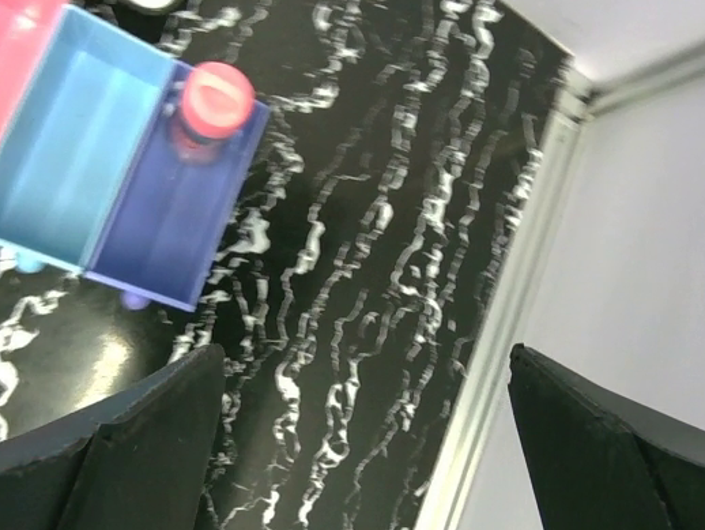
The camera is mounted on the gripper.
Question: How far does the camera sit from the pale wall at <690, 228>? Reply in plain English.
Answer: I'd say 48.3 cm.

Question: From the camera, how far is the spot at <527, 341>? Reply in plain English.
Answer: It's 61.7 cm away.

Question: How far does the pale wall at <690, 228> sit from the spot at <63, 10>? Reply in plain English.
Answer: It's about 53.7 cm.

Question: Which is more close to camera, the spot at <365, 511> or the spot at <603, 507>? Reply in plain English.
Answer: I'd say the spot at <603, 507>.

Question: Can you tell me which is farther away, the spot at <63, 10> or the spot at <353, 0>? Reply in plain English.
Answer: the spot at <353, 0>

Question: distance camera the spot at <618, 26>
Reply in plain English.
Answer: Maybe 56.6 cm.

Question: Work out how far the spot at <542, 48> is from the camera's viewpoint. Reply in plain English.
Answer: The camera is 61.2 cm from the spot at <542, 48>.

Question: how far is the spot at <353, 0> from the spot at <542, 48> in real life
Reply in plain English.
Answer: Looks like 23.3 cm.

